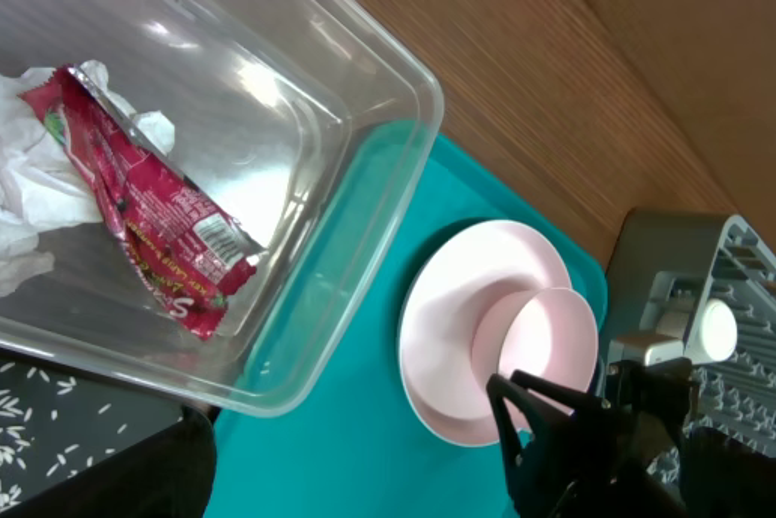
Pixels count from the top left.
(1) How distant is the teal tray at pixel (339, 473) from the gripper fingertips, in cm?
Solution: 29.3 cm.
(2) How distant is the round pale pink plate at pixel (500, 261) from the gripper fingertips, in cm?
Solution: 32.6 cm.
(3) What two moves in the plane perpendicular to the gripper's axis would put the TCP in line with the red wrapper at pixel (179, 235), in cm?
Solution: 14.4 cm left, then 2.4 cm down.
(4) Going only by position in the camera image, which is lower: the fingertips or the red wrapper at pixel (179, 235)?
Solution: The fingertips.
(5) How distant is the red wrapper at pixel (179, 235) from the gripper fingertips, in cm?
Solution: 22.4 cm.
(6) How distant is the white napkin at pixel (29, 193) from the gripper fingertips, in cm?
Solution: 23.1 cm.
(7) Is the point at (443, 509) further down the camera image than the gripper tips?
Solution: Yes.
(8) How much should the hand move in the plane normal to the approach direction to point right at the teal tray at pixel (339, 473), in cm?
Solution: 8.1 cm left, then 21.4 cm down.
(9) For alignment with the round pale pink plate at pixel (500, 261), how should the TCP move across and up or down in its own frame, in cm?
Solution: 4.2 cm right, then 10.2 cm down.
